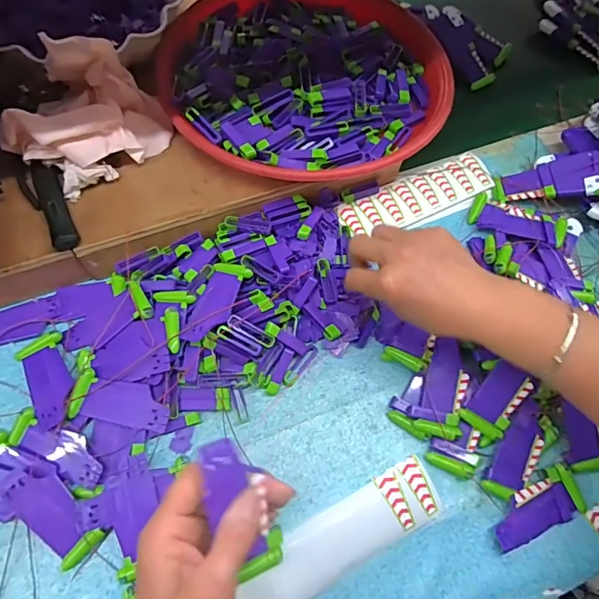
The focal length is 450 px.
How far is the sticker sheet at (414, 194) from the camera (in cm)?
51.9
